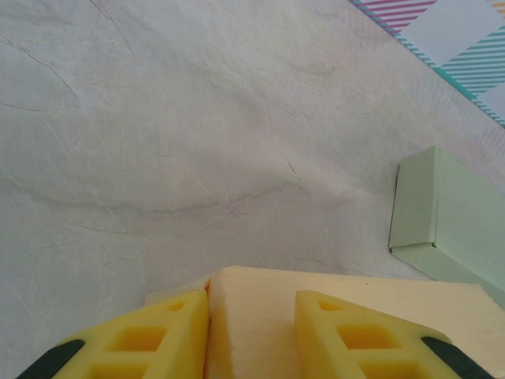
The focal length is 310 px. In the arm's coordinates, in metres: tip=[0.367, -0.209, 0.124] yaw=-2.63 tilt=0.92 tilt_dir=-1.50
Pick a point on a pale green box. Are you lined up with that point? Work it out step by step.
Pale green box: at (447, 225)
Where the gripper would land, going straight down: (250, 307)
Gap right in the image ≈ 0.224 m
Gap up in the image ≈ 0.062 m
Image right, in the arm's axes = (cos(yaw), sin(yaw)) = (cos(-2.63), sin(-2.63)) = (-0.872, -0.490)
Image up, in the arm's axes = (-sin(yaw), cos(yaw)) = (0.490, -0.872)
Move = gap right × image right + gap up × image up = 0.224 × (-0.872, -0.490) + 0.062 × (0.490, -0.872) = (-0.165, -0.164) m
Target = tip + move = (0.367, -0.209) + (-0.165, -0.164) = (0.202, -0.373) m
Length of the move = √((-0.165)² + (-0.164)²) = 0.233 m
Lined up (within 0.02 m)? 0.233 ≥ 0.02, so no
